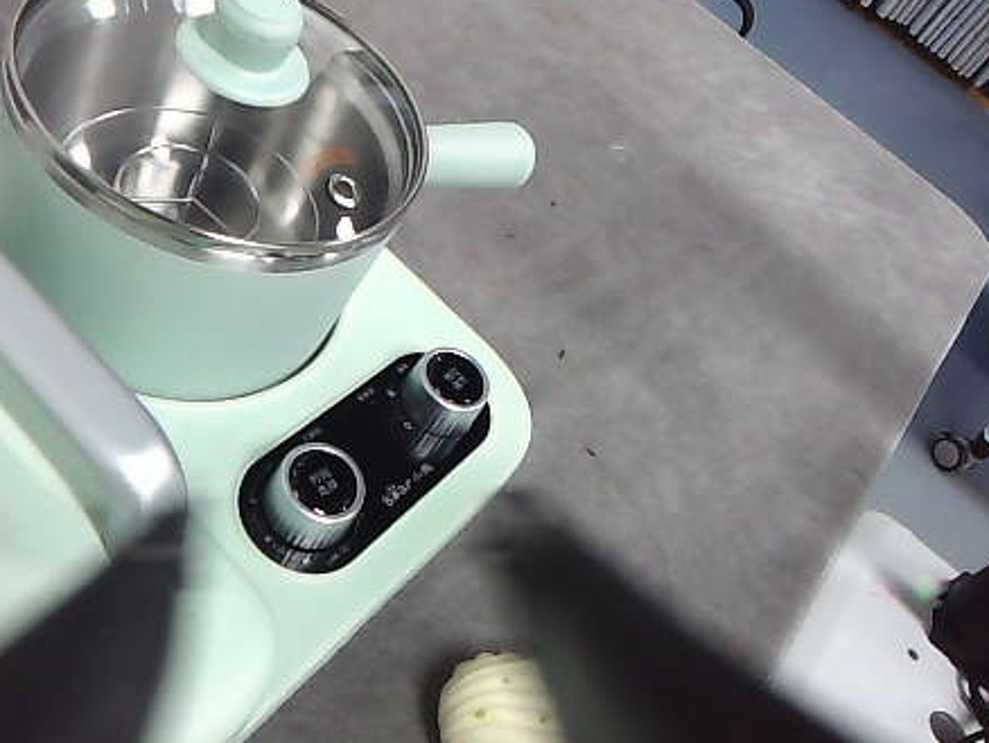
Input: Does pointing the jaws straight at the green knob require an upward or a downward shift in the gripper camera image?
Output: up
